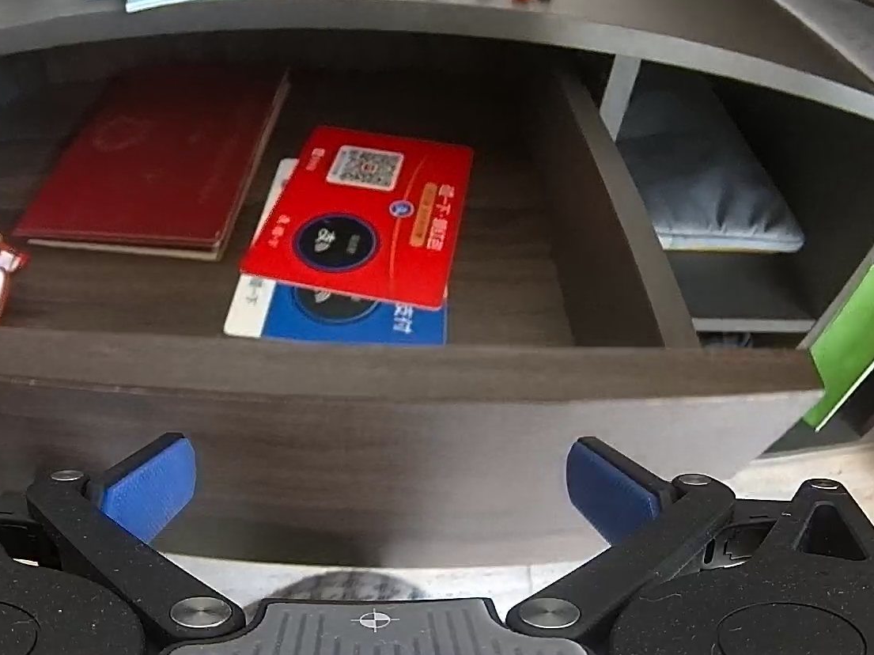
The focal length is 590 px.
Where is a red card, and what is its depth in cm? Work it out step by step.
Pixel: (366, 217)
Edge pixels: (280, 196), (457, 231)
Apparent span = √((457 - 280)² + (231 - 196)²) = 180 px
Actual span ≈ 11.9 cm
Depth = focal length · actual span / apparent span = 590 · 11.9 / 180 = 39.0 cm
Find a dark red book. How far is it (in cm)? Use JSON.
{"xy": [160, 167], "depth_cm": 37.3}
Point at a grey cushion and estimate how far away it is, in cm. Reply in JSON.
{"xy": [709, 195], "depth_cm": 52.9}
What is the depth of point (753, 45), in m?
0.298
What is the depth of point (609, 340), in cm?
26.4
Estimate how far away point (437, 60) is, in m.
0.484
